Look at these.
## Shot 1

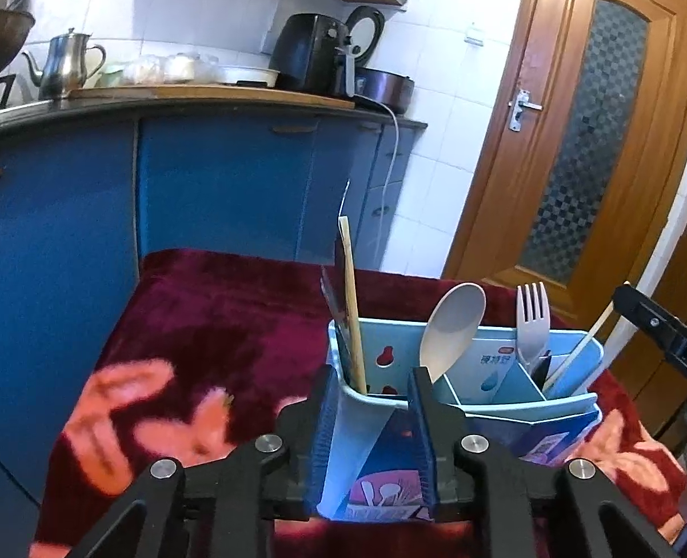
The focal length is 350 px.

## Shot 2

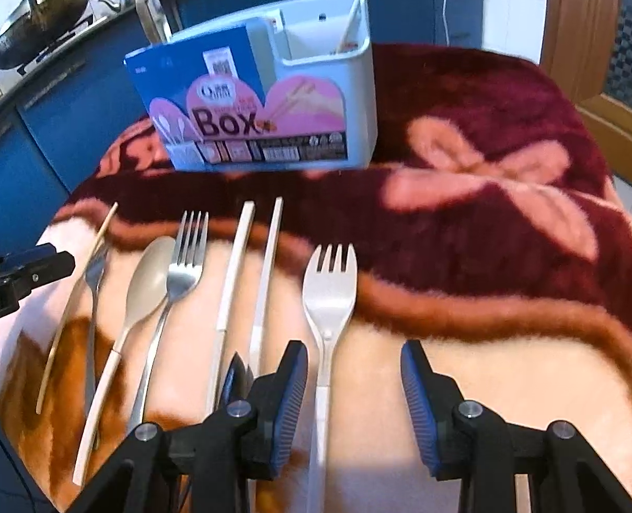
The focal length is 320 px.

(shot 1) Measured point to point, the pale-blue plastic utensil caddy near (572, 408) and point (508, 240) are 1378 mm apart.
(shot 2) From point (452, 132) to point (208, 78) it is 191 mm.
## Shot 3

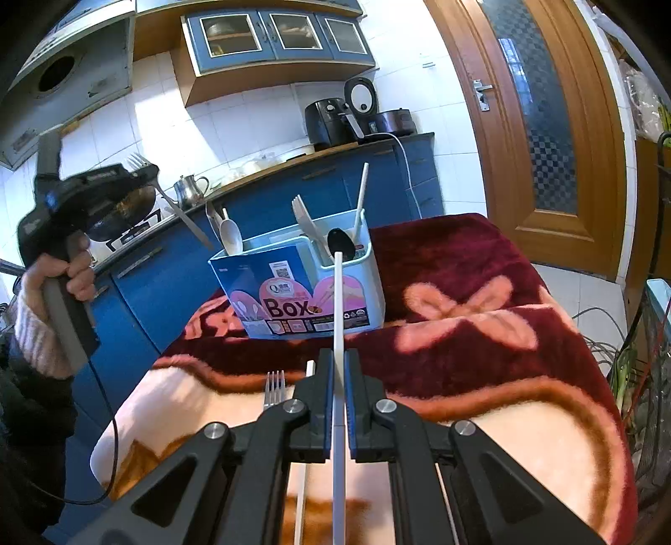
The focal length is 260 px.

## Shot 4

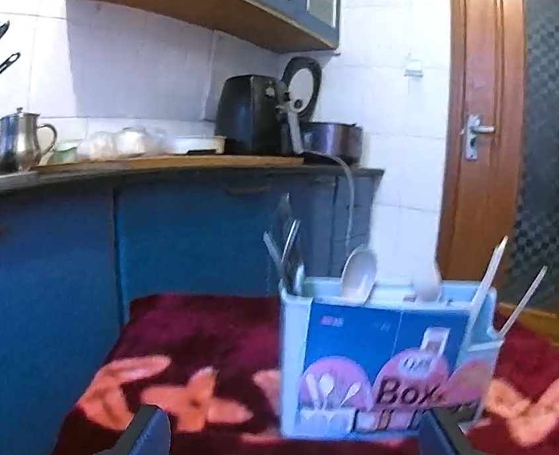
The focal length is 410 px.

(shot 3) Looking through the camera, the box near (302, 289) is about 258 mm away.
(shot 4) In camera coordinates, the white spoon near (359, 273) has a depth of 338 mm.
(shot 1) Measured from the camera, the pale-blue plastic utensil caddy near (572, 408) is 145 mm away.
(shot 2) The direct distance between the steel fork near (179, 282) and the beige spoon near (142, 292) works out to 29 mm.
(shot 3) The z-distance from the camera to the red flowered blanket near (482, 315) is 233 mm.
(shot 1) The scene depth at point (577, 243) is 1241 mm.
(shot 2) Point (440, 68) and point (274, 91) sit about 252 mm from each other.
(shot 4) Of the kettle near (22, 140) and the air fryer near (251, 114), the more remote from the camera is the air fryer.
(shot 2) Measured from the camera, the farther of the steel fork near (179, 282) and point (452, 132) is point (452, 132).
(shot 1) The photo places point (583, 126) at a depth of 1062 mm.
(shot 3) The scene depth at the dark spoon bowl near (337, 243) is 283 mm.
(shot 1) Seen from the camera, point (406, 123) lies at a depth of 1236 mm.
